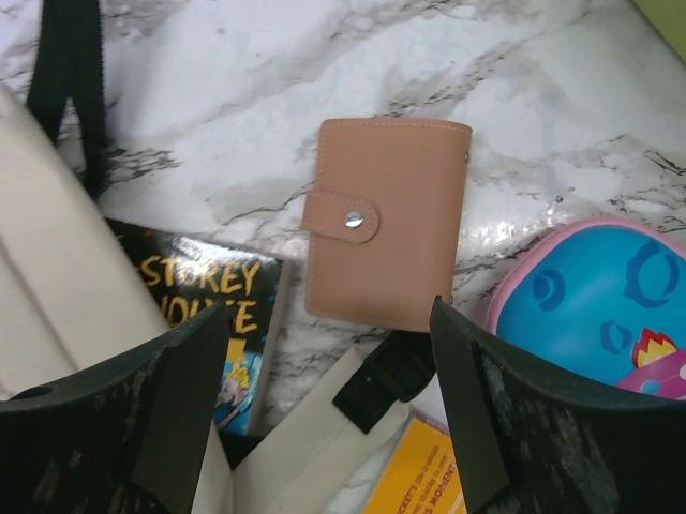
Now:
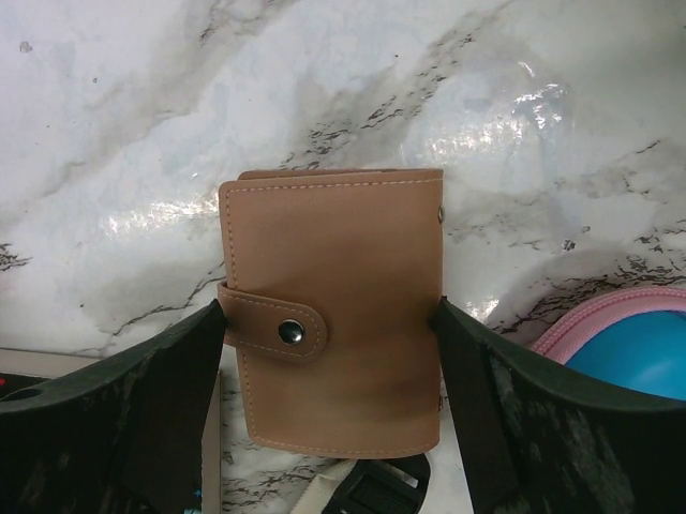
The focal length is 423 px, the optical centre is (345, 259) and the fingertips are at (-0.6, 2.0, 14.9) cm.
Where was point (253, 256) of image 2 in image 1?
[336, 167]
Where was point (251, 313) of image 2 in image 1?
[326, 204]
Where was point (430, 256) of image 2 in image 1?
[456, 180]
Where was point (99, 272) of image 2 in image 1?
[225, 178]
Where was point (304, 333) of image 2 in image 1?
[362, 220]
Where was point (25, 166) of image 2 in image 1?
[197, 102]
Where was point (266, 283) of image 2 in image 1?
[341, 185]
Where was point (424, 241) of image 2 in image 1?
[453, 169]
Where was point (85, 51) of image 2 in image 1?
[256, 38]
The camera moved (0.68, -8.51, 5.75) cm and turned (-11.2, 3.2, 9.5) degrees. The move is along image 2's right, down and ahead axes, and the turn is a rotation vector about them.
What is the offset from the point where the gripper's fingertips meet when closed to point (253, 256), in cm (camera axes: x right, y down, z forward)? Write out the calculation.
Same point in image 1: (336, 167)
Lens distortion: small
With the camera's turn undone = (336, 167) rotated by (11.2, -3.2, -9.5) degrees = (288, 80)
Disparity in y = 80 - 256 = -176 px
Pixels from centre = 80 - 259 = -179 px
Depth = (focal length × move down - pixels from centre × move ahead) / disparity = (423 × (-8.51) - (-179) × 5.75) / (-176) = (-3599.73 - (-1029.25)) / (-176) = -2570.48 / (-176) = 14.6 cm
Right of the camera = (x - centre x) × depth / focal length = (253 - 345) × 14.6 / 423 = -3.2 cm
Down from the camera = (y - centre y) × depth / focal length = (256 - 259) × 14.6 / 423 = -0.1 cm
From the fingertips = (right, down, depth) - fingertips = (-3.2, -0.1, 14.6) - (-0.6, 2.0, 14.9) = (-2.6, -2.1, -0.3) cm
Between the fingers? maybe
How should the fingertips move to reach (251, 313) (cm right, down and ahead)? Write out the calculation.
Same point in image 1: (326, 204)
Lens distortion: small
With the camera's turn undone = (326, 204) rotated by (11.2, -3.2, -9.5) degrees = (284, 123)
Disparity in y = 123 - 313 = -190 px
Pixels from centre = 123 - 259 = -136 px
Depth = (focal length × move down - pixels from centre × move ahead) / disparity = (423 × (-8.51) - (-136) × 5.75) / (-190) = (-3599.73 - (-782)) / (-190) = -2817.73 / (-190) = 14.8 cm
Right of the camera = (x - centre x) × depth / focal length = (251 - 345) × 14.8 / 423 = -3.3 cm
Down from the camera = (y - centre y) × depth / focal length = (313 - 259) × 14.8 / 423 = 1.9 cm
From the fingertips = (right, down, depth) - fingertips = (-3.3, 1.9, 14.8) - (-0.6, 2.0, 14.9) = (-2.7, -0.1, -0.1) cm
Between the fingers? maybe
